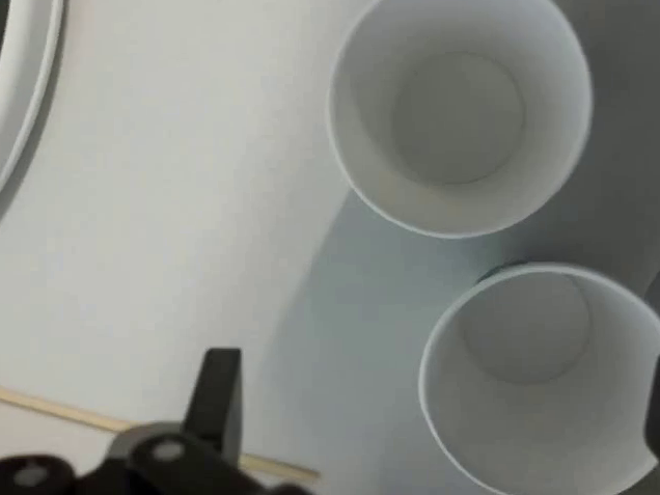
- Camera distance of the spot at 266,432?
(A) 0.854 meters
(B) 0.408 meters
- (B) 0.408 meters
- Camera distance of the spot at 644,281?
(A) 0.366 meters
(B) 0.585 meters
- (A) 0.366 meters
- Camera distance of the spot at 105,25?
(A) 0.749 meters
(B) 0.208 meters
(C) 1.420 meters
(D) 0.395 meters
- (D) 0.395 meters
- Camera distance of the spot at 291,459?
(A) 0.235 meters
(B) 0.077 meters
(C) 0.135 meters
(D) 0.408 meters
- (D) 0.408 meters
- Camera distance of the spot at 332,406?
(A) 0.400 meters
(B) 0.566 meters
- (A) 0.400 meters
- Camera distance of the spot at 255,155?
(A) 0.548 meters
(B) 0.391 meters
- (B) 0.391 meters
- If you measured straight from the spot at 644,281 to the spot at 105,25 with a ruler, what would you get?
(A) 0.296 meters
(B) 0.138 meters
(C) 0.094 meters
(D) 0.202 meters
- (A) 0.296 meters
